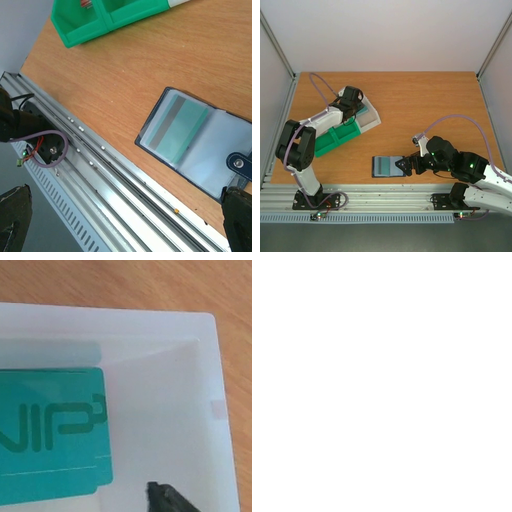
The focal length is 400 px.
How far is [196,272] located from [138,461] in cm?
13.9

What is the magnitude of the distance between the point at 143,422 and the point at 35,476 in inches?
2.03

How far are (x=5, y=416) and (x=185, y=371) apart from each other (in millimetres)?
74

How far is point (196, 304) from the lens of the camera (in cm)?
26.1

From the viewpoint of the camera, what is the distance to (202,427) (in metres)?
0.151

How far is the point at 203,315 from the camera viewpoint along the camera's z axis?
0.151 m

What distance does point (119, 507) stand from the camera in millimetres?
193

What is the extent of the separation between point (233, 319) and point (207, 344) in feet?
0.449

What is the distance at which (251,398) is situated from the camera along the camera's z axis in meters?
0.279

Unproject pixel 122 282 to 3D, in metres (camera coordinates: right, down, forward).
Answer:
(-0.002, -0.060, 0.230)

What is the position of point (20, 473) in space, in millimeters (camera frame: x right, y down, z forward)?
(-43, 36, 163)

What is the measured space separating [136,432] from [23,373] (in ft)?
0.184

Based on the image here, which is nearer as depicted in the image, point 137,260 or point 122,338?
point 122,338

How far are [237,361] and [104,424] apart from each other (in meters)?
0.123

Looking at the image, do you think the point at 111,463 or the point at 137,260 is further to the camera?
the point at 137,260

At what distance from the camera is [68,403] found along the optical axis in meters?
0.179

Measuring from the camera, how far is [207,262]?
10.65 inches

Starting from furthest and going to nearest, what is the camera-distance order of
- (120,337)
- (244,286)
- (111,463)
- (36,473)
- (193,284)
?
(244,286) > (193,284) > (111,463) > (36,473) > (120,337)

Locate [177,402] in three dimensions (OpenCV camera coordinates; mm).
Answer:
(19, 6, 159)

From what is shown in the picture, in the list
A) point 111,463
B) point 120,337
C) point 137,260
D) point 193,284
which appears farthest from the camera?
point 193,284

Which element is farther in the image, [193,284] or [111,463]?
[193,284]

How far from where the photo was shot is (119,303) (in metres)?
0.228

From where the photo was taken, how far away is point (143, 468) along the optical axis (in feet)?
0.588
